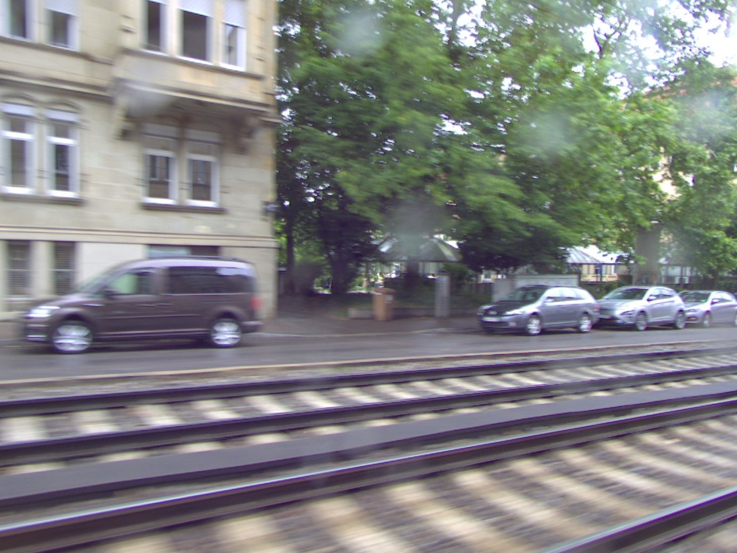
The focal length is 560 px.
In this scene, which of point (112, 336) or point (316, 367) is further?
point (112, 336)

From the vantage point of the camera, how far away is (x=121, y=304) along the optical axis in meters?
10.3

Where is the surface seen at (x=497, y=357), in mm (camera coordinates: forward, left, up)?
(10476, -2305, -1413)

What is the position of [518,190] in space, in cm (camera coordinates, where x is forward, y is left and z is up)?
(1637, -412, 230)

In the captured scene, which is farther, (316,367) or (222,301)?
(222,301)

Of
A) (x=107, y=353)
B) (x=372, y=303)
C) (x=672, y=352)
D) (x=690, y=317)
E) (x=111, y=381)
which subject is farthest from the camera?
(x=690, y=317)

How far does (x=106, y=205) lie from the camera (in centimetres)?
1429

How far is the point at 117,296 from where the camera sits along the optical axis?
10161mm

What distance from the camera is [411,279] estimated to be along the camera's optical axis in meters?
24.3

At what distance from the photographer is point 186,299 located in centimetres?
1102

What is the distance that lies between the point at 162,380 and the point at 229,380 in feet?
2.74

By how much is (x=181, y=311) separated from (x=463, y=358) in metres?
5.48

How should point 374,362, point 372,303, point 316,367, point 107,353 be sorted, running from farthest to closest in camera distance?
point 372,303
point 107,353
point 374,362
point 316,367

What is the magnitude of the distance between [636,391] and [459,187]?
8718mm

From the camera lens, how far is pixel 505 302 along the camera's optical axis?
57.1 feet

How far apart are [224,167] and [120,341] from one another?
22.3 feet

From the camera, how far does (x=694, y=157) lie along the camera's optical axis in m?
25.9

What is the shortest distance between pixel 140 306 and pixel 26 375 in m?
4.50

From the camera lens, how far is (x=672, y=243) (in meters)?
30.2

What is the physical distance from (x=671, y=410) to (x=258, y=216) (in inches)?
497

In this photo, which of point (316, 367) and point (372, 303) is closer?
point (316, 367)

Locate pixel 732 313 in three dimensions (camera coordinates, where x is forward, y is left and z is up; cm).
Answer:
(2544, -1517, -153)

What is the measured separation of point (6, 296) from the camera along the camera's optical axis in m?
13.1
